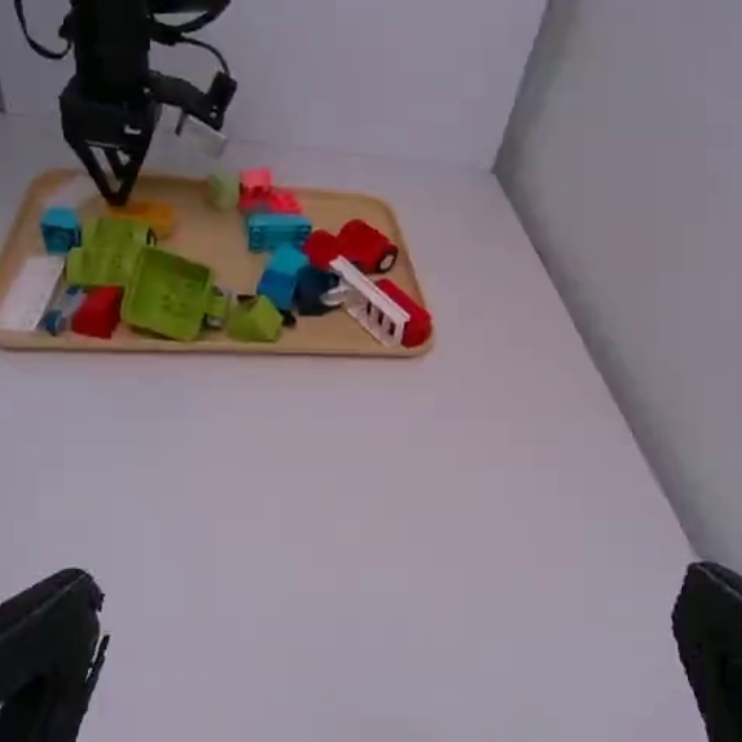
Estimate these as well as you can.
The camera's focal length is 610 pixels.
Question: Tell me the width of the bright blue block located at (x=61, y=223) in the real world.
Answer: 3.3 centimetres

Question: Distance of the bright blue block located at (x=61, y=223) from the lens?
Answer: 53.3 centimetres

